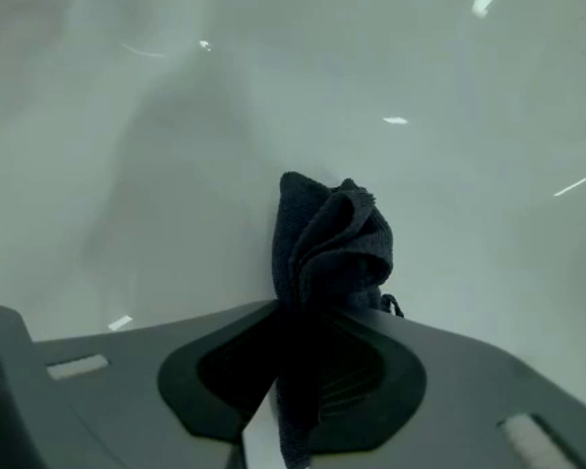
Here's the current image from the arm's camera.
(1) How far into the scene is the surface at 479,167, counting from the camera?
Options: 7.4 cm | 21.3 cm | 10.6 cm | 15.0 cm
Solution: 15.0 cm
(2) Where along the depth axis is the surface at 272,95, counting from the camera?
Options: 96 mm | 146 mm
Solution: 146 mm
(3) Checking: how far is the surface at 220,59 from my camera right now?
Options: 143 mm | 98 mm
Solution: 143 mm
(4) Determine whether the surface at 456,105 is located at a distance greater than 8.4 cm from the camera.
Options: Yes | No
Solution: Yes
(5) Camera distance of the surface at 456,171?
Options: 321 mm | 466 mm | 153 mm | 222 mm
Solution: 153 mm
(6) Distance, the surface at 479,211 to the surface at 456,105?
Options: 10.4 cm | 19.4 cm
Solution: 10.4 cm
